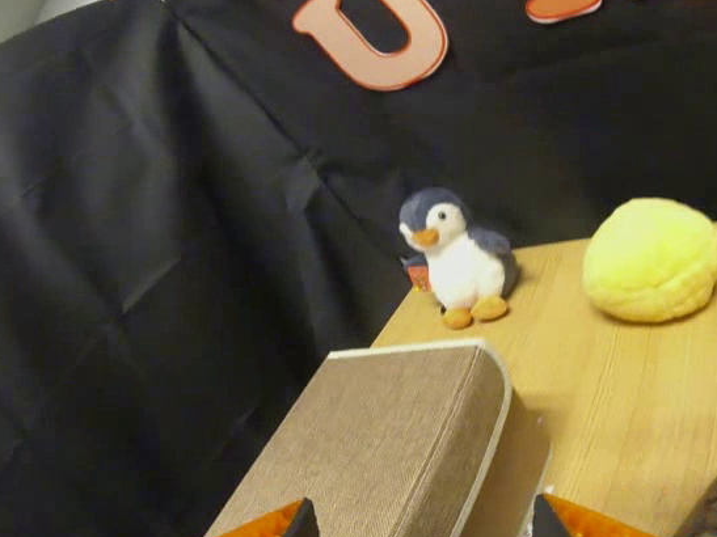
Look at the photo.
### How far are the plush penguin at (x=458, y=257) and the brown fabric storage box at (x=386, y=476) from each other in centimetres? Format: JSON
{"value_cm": 42.1}

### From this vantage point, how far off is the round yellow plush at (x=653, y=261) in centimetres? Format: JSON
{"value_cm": 37.6}

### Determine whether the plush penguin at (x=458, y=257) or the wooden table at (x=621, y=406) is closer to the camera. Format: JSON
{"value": "wooden table"}

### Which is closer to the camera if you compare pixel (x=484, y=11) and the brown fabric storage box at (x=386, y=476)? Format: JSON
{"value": "brown fabric storage box at (x=386, y=476)"}

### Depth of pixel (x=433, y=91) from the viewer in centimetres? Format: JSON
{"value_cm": 75.0}

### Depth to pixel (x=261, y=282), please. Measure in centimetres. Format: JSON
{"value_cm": 112.1}

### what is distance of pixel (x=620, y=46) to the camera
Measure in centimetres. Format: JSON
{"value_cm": 45.6}

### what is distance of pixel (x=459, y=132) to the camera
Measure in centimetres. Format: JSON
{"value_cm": 78.5}

